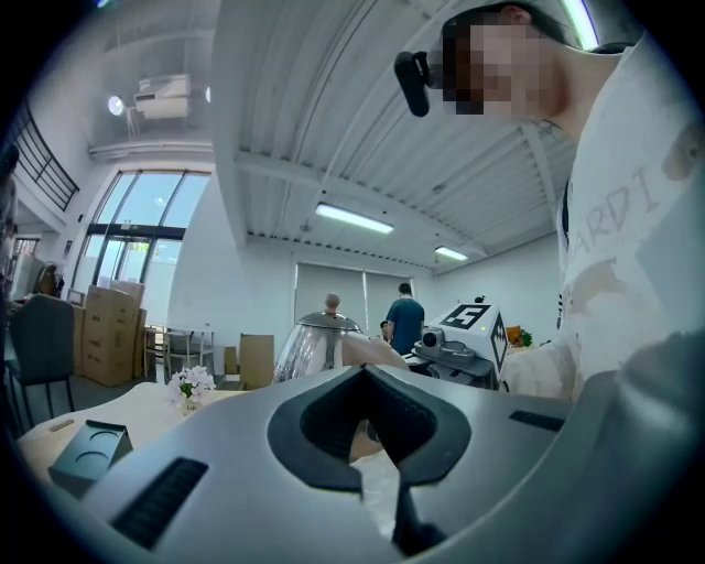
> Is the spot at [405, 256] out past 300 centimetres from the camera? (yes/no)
yes
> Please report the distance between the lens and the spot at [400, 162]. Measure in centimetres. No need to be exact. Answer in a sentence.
Relative to the camera, the spot at [400, 162] sits at a depth of 172 centimetres.
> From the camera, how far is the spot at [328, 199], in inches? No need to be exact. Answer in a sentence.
From where the picture was taken, the spot at [328, 199] is about 93 inches away.
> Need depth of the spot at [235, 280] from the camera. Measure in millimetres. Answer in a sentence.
The estimated depth of the spot at [235, 280] from the camera is 2796 millimetres.
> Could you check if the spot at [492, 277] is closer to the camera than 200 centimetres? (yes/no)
no
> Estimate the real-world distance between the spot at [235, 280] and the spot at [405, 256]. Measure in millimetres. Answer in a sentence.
distance from the spot at [235, 280] to the spot at [405, 256] is roughly 4134 millimetres
